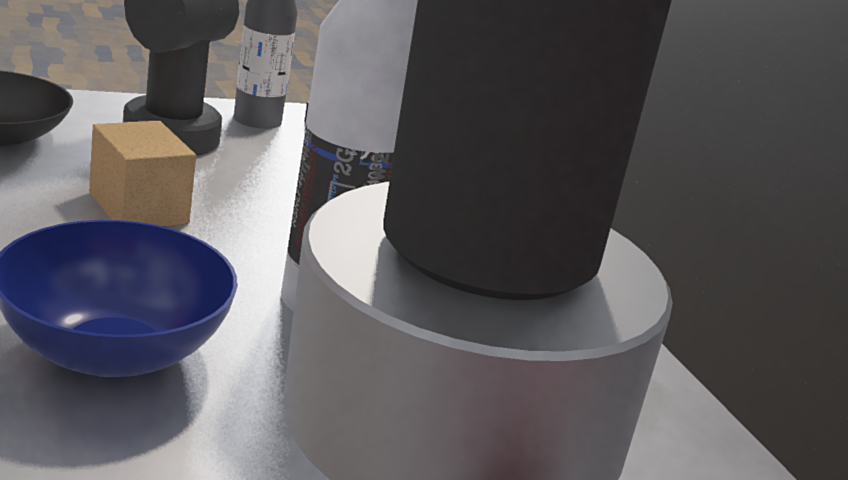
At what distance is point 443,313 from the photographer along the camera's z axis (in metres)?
0.165

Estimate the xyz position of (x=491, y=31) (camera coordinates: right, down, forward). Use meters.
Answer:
(0.010, -0.032, 0.152)

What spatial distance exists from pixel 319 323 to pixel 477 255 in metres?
0.031

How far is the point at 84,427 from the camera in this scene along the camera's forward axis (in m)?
0.640

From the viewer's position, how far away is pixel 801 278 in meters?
1.072

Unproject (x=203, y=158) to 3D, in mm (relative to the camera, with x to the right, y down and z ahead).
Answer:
(-238, -88, 1067)

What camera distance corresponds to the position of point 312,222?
0.189 m

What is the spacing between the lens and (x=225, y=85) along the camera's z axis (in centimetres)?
364.2

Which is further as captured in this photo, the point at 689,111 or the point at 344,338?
the point at 689,111

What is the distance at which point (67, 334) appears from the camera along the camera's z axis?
627mm

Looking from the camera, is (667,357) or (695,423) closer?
(695,423)

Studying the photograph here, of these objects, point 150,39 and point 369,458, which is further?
point 150,39

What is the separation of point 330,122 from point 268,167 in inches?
13.79

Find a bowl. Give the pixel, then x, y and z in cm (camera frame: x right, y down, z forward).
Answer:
[114,295], at (-24.0, 4.3, 76.6)

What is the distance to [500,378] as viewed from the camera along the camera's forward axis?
0.160 m

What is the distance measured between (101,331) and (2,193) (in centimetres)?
25.3

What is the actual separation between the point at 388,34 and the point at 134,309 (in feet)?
0.944

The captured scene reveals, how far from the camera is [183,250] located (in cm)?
77.3
